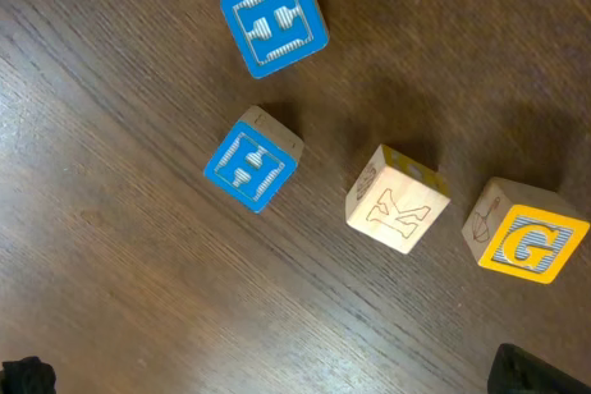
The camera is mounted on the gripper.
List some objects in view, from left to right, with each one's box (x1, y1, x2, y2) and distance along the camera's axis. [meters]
1. wooden toy block: [205, 106, 304, 212], 0.170 m
2. blue letter block: [221, 0, 329, 78], 0.157 m
3. wooden toy block: [345, 146, 450, 255], 0.169 m
4. wooden toy block: [462, 178, 590, 284], 0.164 m

